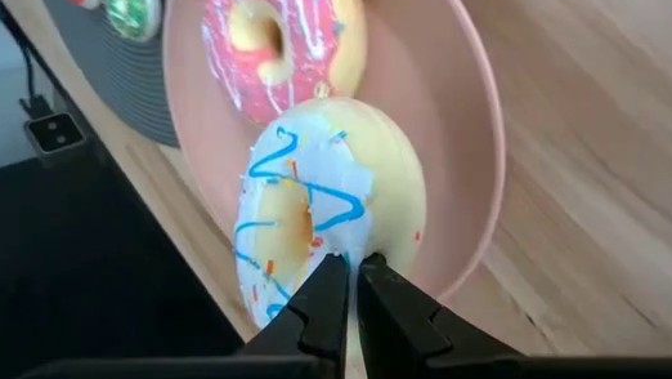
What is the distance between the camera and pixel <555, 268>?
About 16.7 cm.
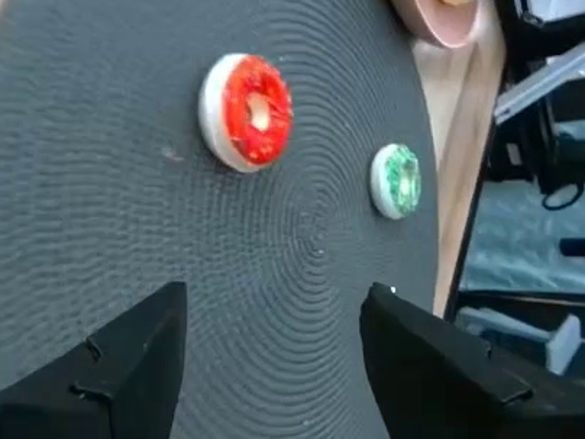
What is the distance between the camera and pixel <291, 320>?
About 25.0 cm.
